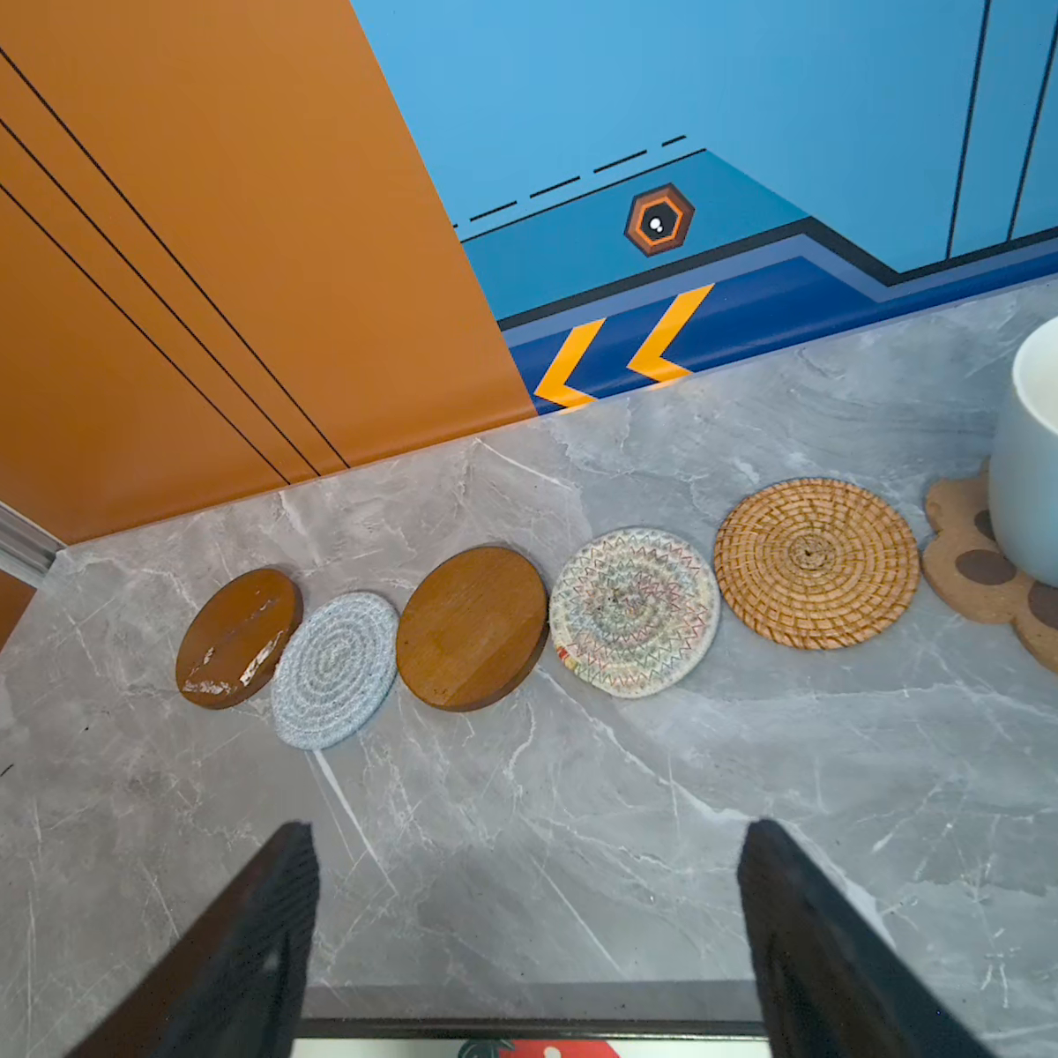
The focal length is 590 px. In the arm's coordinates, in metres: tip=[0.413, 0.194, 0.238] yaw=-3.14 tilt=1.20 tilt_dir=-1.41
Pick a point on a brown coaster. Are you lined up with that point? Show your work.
Brown coaster: pixel (236, 637)
Spot straight below the gripper: (723, 971)
Gap right in the image ≈ -0.329 m
Gap up in the image ≈ 0.209 m
Image right, in the arm's axes = (cos(yaw), sin(yaw)) = (cos(-3.14), sin(-3.14)) = (-1.000, -0.002)
Image up, in the arm's axes = (-sin(yaw), cos(yaw)) = (0.002, -1.000)
Move = gap right × image right + gap up × image up = -0.329 × (-1.000, -0.002) + 0.209 × (0.002, -1.000) = (0.329, -0.208) m
Target = tip + move = (0.413, 0.194) + (0.329, -0.208) = (0.742, -0.014) m
Distance to move = √(0.329² + (-0.208)²) = 0.389 m
Lined up (within 0.02 m)? 0.389 ≥ 0.02, so no
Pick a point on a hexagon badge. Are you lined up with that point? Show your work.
Hexagon badge: pixel (659, 218)
Spot straight below the gripper: (723, 971)
Gap right in the image ≈ 0.051 m (measured parallel to the ground, though from here the point appears left of the landing spot)
Gap up in the image ≈ 0.382 m
Image right, in the arm's axes = (cos(yaw), sin(yaw)) = (cos(-3.14), sin(-3.14)) = (-1.000, -0.002)
Image up, in the arm's axes = (-sin(yaw), cos(yaw)) = (0.002, -1.000)
Move = gap right × image right + gap up × image up = 0.051 × (-1.000, -0.002) + 0.382 × (0.002, -1.000) = (-0.050, -0.382) m
Target = tip + move = (0.413, 0.194) + (-0.050, -0.382) = (0.363, -0.188) m
Distance to move = √((-0.050)² + (-0.382)²) = 0.385 m
Lined up (within 0.02 m)? 0.385 ≥ 0.02, so no
